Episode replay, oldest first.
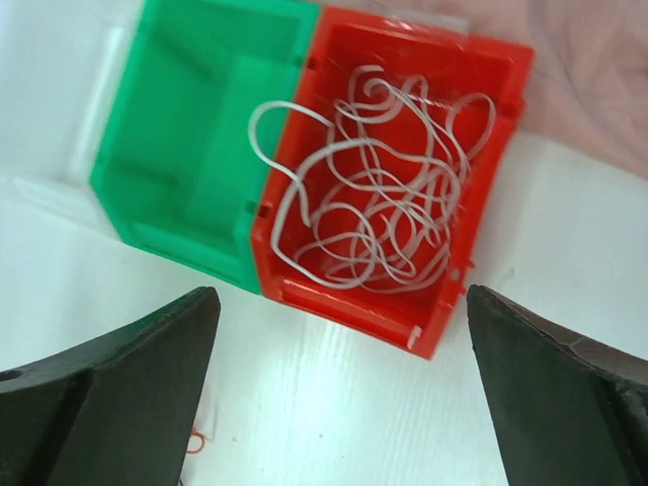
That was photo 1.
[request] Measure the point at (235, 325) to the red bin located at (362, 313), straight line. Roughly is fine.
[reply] 5 inches
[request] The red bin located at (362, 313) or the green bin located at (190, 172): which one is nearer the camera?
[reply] the red bin
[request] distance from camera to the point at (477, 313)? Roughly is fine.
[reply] 5 inches
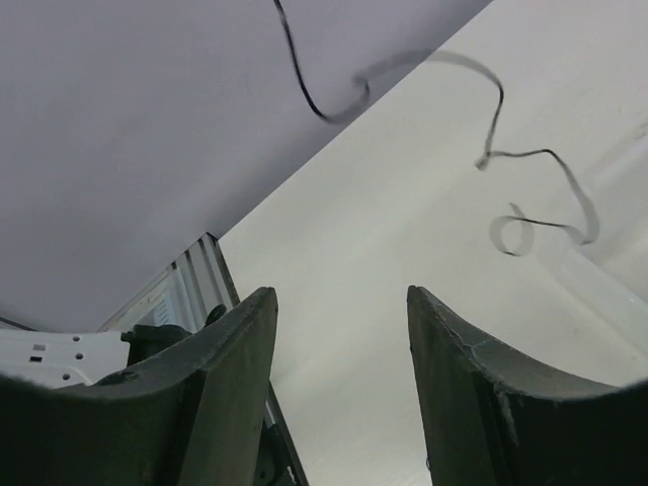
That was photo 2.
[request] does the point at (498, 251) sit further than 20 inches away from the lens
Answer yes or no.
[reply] no
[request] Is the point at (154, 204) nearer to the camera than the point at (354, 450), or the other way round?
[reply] the point at (354, 450)
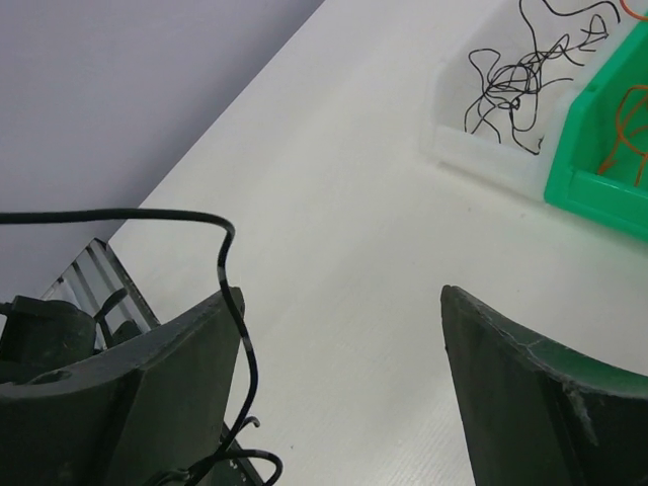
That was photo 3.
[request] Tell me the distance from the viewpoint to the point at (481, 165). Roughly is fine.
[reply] 13 inches
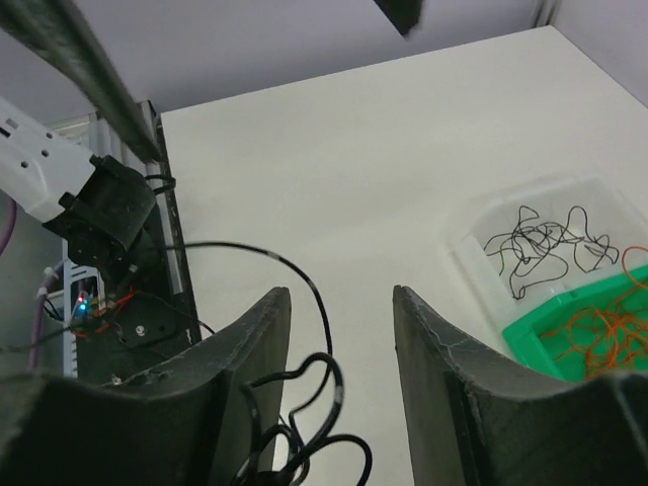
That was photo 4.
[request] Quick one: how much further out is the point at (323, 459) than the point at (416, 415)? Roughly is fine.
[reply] 12 inches
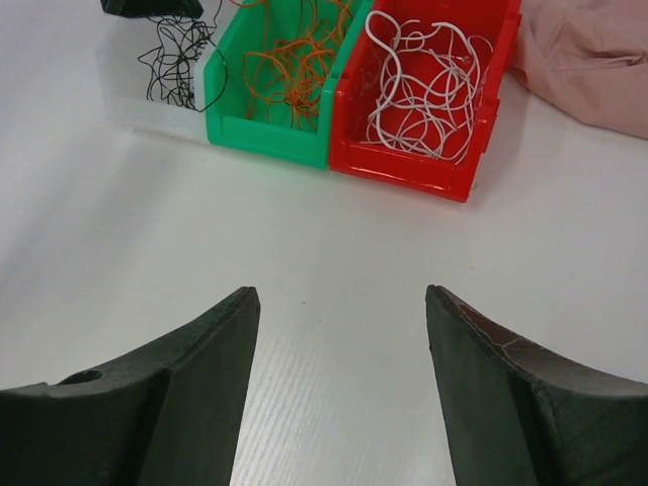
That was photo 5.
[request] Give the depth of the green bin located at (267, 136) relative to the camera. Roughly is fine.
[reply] 15 inches
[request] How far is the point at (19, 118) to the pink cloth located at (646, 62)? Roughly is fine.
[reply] 25 inches
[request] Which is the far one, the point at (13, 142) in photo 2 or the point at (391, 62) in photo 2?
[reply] the point at (391, 62) in photo 2
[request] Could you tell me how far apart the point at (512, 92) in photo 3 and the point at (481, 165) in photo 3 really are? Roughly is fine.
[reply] 3 inches
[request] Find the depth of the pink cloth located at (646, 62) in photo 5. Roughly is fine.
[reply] 14 inches
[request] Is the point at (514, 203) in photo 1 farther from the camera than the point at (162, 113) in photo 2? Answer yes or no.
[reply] no
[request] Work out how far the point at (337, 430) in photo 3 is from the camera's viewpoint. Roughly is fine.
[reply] 13 inches
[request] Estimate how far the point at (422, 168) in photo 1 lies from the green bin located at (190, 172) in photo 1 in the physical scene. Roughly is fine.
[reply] 7 inches
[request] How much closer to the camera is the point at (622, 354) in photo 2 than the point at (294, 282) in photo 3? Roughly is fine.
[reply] 4 inches
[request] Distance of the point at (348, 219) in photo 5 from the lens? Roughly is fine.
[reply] 15 inches
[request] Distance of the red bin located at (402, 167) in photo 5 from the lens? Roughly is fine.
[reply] 14 inches
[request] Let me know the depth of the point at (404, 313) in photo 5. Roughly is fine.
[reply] 14 inches
